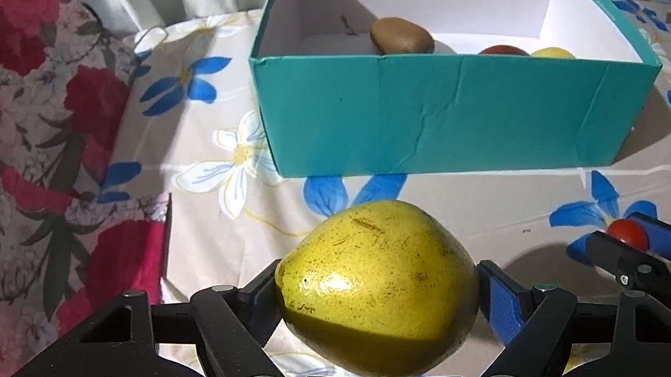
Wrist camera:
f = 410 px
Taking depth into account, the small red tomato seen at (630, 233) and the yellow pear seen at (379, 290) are 6.0 inches apart.
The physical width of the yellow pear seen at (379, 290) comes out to 2.1 inches.
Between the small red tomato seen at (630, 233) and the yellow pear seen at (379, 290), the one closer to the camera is the yellow pear.
